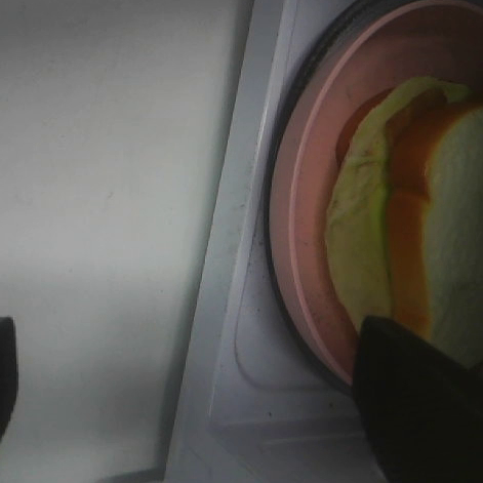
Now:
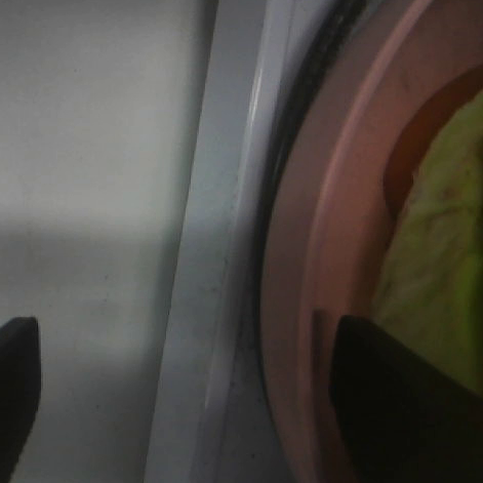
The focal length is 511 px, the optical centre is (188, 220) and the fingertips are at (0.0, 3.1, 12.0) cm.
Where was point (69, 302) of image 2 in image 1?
[149, 219]
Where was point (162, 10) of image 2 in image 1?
[214, 29]
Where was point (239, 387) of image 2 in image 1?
[253, 266]
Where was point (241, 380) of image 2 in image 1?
[254, 263]
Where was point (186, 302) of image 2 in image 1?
[223, 215]
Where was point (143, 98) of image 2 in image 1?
[199, 90]
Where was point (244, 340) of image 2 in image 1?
[256, 239]
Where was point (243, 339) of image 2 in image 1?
[256, 238]
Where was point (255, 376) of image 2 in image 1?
[262, 261]
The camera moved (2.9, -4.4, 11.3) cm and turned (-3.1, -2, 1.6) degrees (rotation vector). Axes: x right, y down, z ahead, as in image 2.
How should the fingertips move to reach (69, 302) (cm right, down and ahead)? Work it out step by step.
Same point in image 1: (149, 219)
Lens distortion: small
Corrected for the turn = (149, 219) rotated by (3.1, 2, -1.6) degrees = (166, 192)
Shift in y = 192 − 302 = -110 px
Pixels from centre = 192 − 220 = -28 px
Depth = (focal length × move down − pixels from centre × move ahead) / shift = (511 × (-4.4) − (-28) × 11.3) / (-110) = (-2248.4 − (-316.4)) / (-110) = -1932 / (-110) = 17.6 cm
Right of the camera = (x − centre x) × depth / focal length = (69 − 188) × 17.6 / 511 = -4.1 cm
Down from the camera = (y − centre y) × depth / focal length = (302 − 220) × 17.6 / 511 = 2.8 cm
Offset = (right, down, depth) − fingertips = (-4.1, 2.8, 17.6) − (0.0, 3.1, 12.0) = (-4.1, -0.3, 5.6) cm
Between the fingers? no
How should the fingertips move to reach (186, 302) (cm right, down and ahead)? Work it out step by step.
Same point in image 1: (223, 215)
Lens distortion: small
Corrected for the turn = (223, 215) rotated by (3.1, 2, -1.6) degrees = (241, 186)
Shift in y = 186 − 302 = -116 px
Pixels from centre = 186 − 220 = -34 px
Depth = (focal length × move down − pixels from centre × move ahead) / shift = (511 × (-4.4) − (-34) × 11.3) / (-116) = (-2248.4 − (-384.2)) / (-116) = -1864.2 / (-116) = 16.1 cm
Right of the camera = (x − centre x) × depth / focal length = (186 − 188) × 16.1 / 511 = -0.1 cm
Down from the camera = (y − centre y) × depth / focal length = (302 − 220) × 16.1 / 511 = 2.6 cm
Offset = (right, down, depth) − fingertips = (-0.1, 2.6, 16.1) − (0.0, 3.1, 12.0) = (-0.1, -0.5, 4.1) cm
Between the fingers? no
